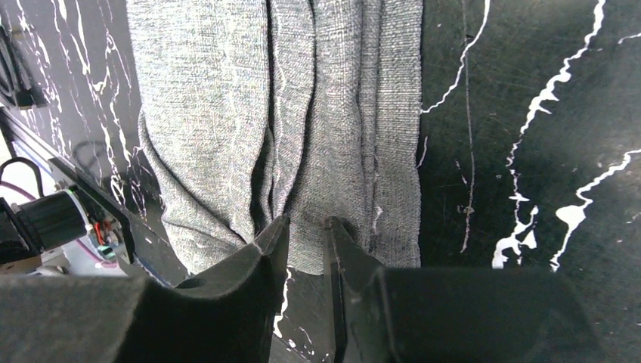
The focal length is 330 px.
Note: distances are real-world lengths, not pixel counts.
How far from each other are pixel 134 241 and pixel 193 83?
0.953 ft

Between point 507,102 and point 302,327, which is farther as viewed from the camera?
point 302,327

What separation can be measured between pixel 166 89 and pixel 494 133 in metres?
0.148

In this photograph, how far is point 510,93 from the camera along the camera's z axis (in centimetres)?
10.0

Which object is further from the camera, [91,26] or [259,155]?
[91,26]

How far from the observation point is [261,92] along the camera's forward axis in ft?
0.478

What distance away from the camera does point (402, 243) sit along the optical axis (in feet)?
0.466

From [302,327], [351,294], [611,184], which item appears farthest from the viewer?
[302,327]

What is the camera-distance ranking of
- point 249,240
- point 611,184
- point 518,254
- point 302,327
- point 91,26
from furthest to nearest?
point 91,26, point 302,327, point 249,240, point 518,254, point 611,184

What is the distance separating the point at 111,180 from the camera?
33.9cm

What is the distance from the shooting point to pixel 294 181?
0.510 ft

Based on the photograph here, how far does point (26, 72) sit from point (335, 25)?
1.448 feet

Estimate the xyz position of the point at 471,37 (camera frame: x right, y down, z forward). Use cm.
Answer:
(4.7, -4.6, 10.1)

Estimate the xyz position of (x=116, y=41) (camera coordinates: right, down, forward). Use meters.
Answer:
(-0.145, -0.102, 0.230)

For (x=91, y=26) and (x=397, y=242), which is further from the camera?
(x=91, y=26)

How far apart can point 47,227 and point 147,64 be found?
32.5 cm

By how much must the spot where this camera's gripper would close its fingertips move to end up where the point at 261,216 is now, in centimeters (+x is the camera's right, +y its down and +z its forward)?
(-2.4, -0.1, 2.5)

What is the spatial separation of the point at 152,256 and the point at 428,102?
0.343 metres

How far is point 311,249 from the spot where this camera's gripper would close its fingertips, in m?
0.024

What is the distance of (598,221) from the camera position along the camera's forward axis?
9.8 cm

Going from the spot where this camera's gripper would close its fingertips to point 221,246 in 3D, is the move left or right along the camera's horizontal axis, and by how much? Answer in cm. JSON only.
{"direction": "left", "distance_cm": 5.1}

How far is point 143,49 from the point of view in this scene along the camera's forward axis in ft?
0.527

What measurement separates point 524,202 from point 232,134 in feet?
0.425

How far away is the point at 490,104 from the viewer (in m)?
0.104

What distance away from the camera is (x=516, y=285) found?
33mm

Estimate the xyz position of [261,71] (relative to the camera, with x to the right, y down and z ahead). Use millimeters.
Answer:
(-26, -49, 142)

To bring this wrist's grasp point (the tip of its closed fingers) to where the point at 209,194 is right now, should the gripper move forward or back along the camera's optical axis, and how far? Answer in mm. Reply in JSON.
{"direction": "forward", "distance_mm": 35}
